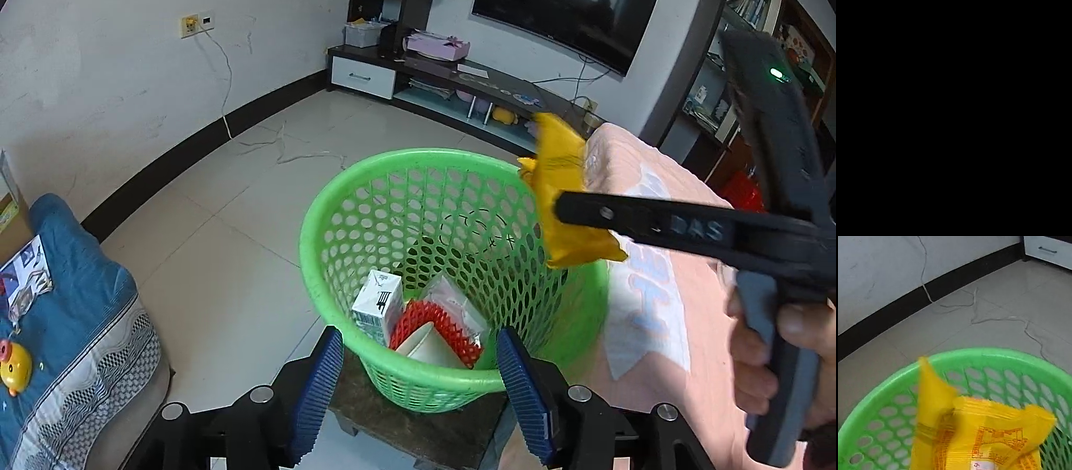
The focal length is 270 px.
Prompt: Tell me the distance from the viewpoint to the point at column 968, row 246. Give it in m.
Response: 1.66 m.

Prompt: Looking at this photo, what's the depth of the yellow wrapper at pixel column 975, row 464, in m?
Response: 0.11 m.

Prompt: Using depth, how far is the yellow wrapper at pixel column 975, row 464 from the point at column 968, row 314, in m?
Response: 1.42 m.

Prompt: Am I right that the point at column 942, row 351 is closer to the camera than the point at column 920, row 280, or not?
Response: Yes.

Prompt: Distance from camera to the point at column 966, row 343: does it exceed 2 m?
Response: No.

